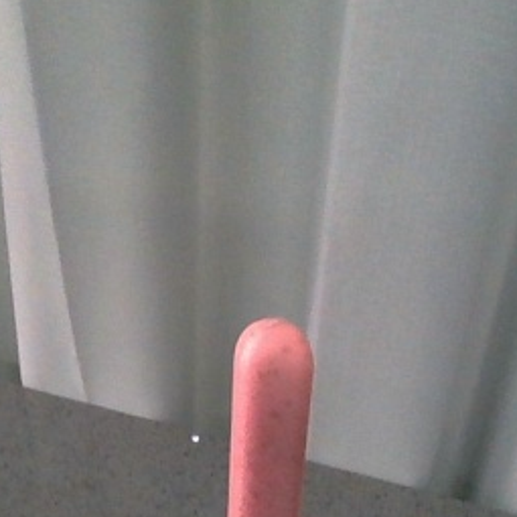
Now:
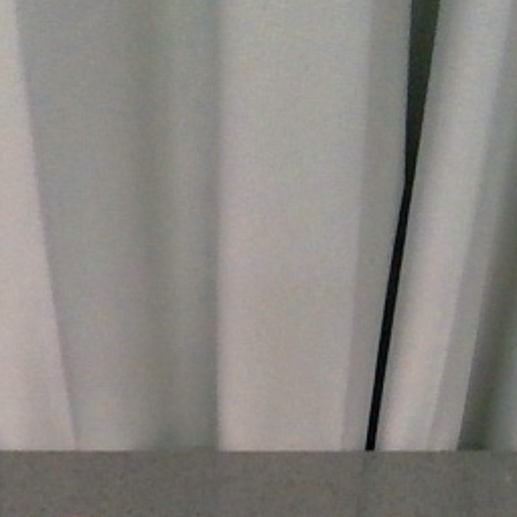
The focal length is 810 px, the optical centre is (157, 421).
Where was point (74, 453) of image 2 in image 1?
out of view
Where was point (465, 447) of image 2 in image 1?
out of view
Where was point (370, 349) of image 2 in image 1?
out of view
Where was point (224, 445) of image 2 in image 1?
out of view
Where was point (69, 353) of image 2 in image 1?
out of view
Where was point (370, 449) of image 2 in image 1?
out of view
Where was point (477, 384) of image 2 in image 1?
out of view
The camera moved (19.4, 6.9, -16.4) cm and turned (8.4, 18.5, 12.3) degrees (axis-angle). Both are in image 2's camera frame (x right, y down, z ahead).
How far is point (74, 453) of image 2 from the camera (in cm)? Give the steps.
Match in image 1: out of view, so can't triangulate
Depth by eye ≈ 63.9 cm
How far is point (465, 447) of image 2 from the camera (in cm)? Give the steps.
Match in image 1: out of view, so can't triangulate
Depth by eye ≈ 66.3 cm
